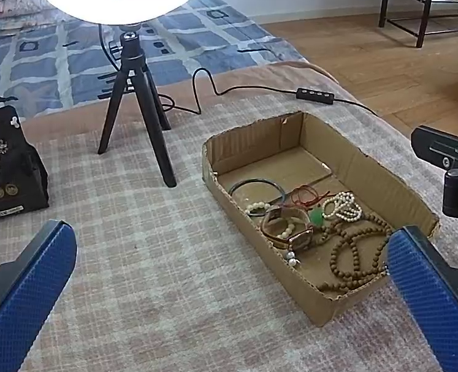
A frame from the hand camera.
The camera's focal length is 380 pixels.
Q1. What's the depth to the small tripod at column 132, row 50? A rough figure will do.
A1. 43 cm

Q2. What's the depth to the spot at pixel column 411, row 127? A rough figure will do.
A2. 117 cm

Q3. What's the depth to the spot at pixel column 414, row 19? A rough figure will do.
A3. 198 cm

Q4. What's the depth to the spot at pixel column 129, row 233? A rough figure will do.
A4. 44 cm

Q5. What's the depth to the spot at pixel column 16, row 85? A rough figure will do.
A5. 73 cm

Q6. What's the depth to the spot at pixel column 342, row 58? A rough figure will do.
A6. 157 cm

Q7. How far back from the lens is the spot at pixel column 366, row 49? A rough figure will do.
A7. 165 cm

